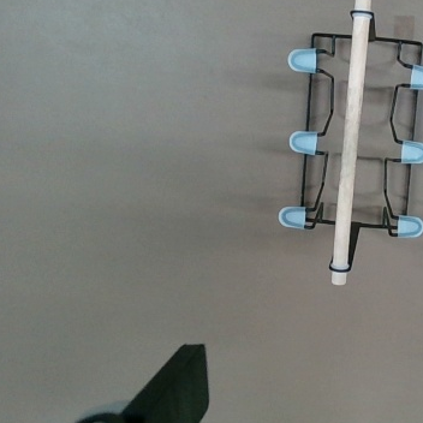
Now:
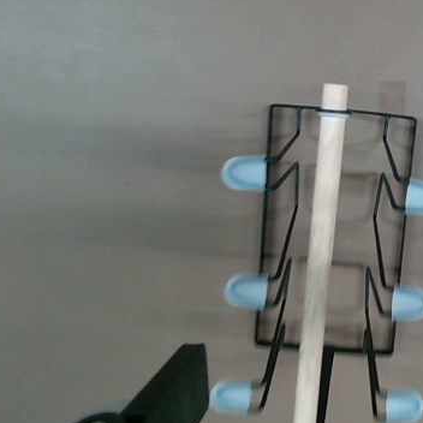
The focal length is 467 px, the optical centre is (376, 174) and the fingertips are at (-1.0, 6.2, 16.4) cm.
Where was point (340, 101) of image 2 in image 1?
[367, 6]
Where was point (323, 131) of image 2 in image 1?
[355, 23]
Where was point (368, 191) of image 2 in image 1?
[386, 101]
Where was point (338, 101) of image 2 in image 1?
[365, 5]
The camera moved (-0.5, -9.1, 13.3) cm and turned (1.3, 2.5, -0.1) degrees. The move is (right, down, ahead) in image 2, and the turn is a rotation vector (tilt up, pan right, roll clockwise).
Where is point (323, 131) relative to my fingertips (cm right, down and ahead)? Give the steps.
Same point in image 1: (355, 23)
Lens distortion: small
Corrected for the turn = (355, 23) rotated by (-1.3, -2.5, 0.1) degrees = (335, 34)
Disparity in y = 34 - 131 = -97 px
Pixels from centre = 34 - 174 = -140 px
Depth = (focal length * move down - pixels from centre * move ahead) / disparity = (467 * (-9.1) - (-140) * 13.3) / (-97) = (-4249.7 - (-1862)) / (-97) = -2387.7 / (-97) = 24.6 cm
Right of the camera = (x - centre x) * depth / focal length = (323 - 376) * 24.6 / 467 = -2.8 cm
Down from the camera = (y - centre y) * depth / focal length = (131 - 174) * 24.6 / 467 = -2.3 cm
Offset = (right, down, depth) - fingertips = (-2.8, -2.3, 24.6) - (-1.0, 6.2, 16.4) = (-1.8, -8.5, 8.2) cm
If I closed now, would that point be between the fingertips? no
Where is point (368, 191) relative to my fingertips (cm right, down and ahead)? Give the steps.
Same point in image 1: (386, 101)
Lens distortion: small
Corrected for the turn = (386, 101) rotated by (-1.3, -2.5, 0.1) degrees = (366, 112)
Disparity in y = 112 - 191 = -79 px
Pixels from centre = 112 - 174 = -62 px
Depth = (focal length * move down - pixels from centre * move ahead) / disparity = (467 * (-9.1) - (-62) * 13.3) / (-79) = (-4249.7 - (-824.6)) / (-79) = -3425.1 / (-79) = 43.4 cm
Right of the camera = (x - centre x) * depth / focal length = (368 - 376) * 43.4 / 467 = -0.7 cm
Down from the camera = (y - centre y) * depth / focal length = (191 - 174) * 43.4 / 467 = 1.6 cm
Offset = (right, down, depth) - fingertips = (-0.7, 1.6, 43.4) - (-1.0, 6.2, 16.4) = (0.3, -4.6, 27.0) cm
If I closed now, would that point be between the fingertips? no
